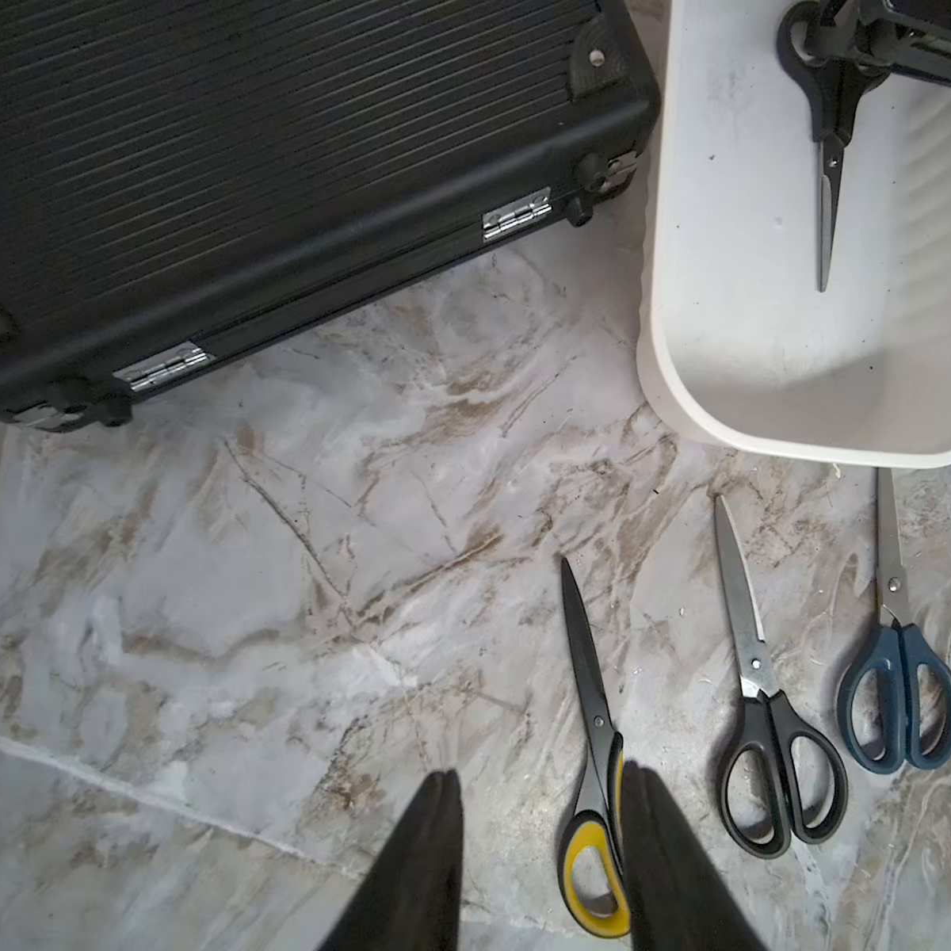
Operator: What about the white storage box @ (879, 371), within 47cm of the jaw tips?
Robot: yes
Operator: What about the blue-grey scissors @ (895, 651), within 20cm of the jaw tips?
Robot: no
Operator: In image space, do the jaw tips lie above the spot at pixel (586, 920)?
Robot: yes
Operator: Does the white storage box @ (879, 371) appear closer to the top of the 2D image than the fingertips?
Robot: yes
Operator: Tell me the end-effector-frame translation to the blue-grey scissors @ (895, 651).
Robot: right: 17.7cm, down: 10.3cm and forward: 14.3cm
